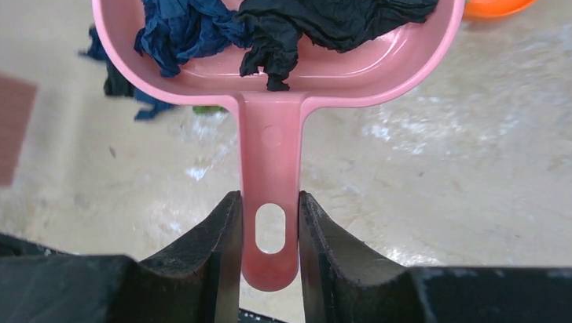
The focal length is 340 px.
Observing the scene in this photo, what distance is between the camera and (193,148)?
0.39m

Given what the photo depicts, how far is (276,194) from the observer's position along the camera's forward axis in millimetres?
144

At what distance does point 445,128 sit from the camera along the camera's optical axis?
13.53 inches

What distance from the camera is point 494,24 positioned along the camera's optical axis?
1.089 ft

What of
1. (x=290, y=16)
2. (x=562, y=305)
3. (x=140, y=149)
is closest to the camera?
(x=562, y=305)

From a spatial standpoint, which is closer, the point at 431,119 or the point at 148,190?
the point at 431,119

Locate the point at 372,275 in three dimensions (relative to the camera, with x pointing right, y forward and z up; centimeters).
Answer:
(1.7, 6.6, -2.2)

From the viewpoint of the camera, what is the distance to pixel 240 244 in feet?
0.42

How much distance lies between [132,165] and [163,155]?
1.68 inches

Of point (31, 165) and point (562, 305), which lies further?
point (31, 165)

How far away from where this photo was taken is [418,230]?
352mm

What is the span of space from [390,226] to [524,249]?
12.6 centimetres

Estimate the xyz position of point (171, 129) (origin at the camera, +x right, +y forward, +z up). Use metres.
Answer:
(-0.133, 0.391, 0.037)

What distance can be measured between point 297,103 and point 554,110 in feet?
1.03

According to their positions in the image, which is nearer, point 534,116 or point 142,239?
point 534,116

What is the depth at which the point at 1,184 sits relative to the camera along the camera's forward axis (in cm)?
34.7

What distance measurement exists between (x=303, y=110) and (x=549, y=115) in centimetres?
31.1

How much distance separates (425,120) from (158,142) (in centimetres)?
29.4

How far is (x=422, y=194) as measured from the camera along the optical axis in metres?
0.35

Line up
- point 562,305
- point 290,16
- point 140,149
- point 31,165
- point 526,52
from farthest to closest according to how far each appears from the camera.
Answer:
point 31,165
point 140,149
point 526,52
point 290,16
point 562,305

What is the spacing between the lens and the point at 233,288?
0.353 ft

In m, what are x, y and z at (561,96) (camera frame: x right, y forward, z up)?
(0.259, 0.326, 0.062)

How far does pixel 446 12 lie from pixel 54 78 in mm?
457
